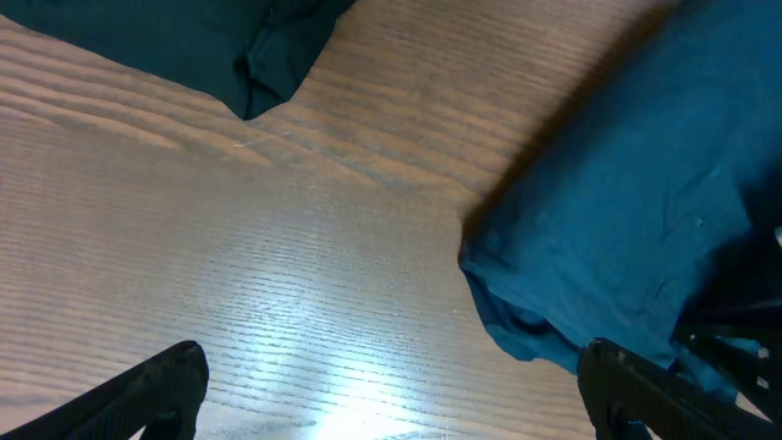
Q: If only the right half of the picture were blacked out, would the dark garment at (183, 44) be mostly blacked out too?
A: no
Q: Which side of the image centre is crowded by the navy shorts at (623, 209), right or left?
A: right
